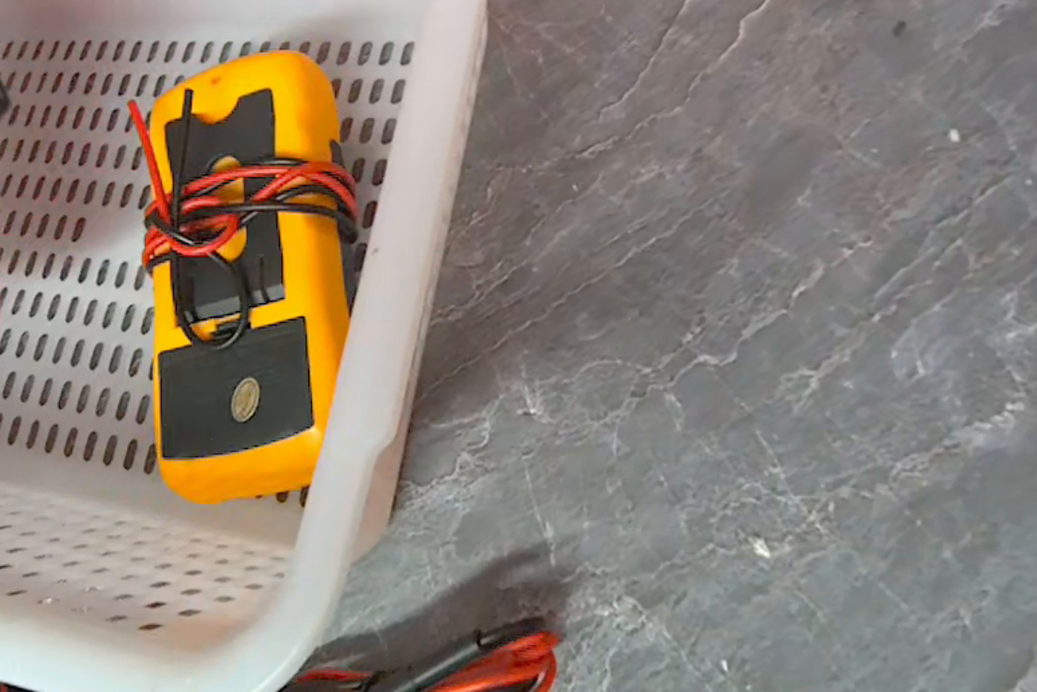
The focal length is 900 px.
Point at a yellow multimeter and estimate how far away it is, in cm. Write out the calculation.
Pixel: (252, 185)
Endpoints: (250, 56), (250, 496)
Apparent size = 496 - 56 = 440 px
Physical size ≈ 13.7 cm
Depth = focal length × physical size / apparent size = 900 × 13.7 / 440 = 28.0 cm
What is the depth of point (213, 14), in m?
0.375
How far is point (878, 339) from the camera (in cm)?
27.4
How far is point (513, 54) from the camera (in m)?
0.345
